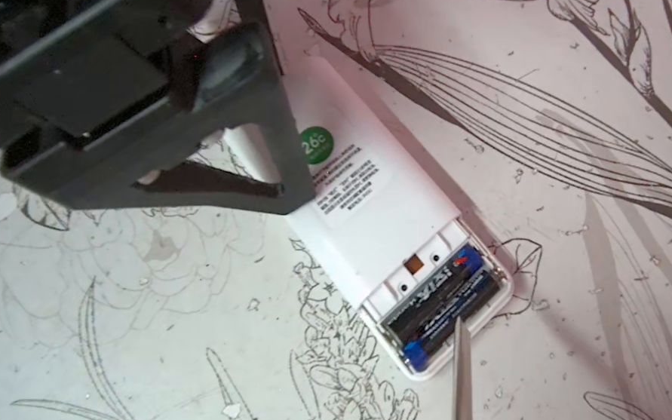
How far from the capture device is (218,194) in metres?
0.179

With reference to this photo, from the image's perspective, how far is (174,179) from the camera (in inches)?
6.72

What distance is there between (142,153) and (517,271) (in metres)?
0.137

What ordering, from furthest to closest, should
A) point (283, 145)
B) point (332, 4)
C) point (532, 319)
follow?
1. point (332, 4)
2. point (532, 319)
3. point (283, 145)

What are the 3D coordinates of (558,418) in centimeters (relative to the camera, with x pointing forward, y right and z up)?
(17.9, 8.4, -7.4)

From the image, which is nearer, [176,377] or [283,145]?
[283,145]

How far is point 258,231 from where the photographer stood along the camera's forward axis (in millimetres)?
227

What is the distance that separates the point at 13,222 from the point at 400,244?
0.164 meters

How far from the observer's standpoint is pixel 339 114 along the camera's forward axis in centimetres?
21.8

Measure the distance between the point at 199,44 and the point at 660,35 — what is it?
201 millimetres

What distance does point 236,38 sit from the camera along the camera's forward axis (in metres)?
0.141

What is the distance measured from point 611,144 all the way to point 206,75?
16.4cm

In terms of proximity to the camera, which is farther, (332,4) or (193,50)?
(332,4)

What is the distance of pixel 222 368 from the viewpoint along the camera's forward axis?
21.3 centimetres

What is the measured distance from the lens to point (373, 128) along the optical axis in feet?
0.702

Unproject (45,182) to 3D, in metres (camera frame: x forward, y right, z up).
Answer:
(0.145, -0.067, 0.006)

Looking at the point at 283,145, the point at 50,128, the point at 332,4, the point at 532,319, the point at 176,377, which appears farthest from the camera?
the point at 332,4

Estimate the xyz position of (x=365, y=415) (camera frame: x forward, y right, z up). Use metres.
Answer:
(0.196, 0.013, -0.072)

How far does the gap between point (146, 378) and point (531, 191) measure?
0.547 feet

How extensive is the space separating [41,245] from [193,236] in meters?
0.062

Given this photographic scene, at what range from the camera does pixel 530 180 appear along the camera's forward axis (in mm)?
207

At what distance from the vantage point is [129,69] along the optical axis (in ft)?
0.422

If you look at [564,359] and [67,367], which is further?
[67,367]
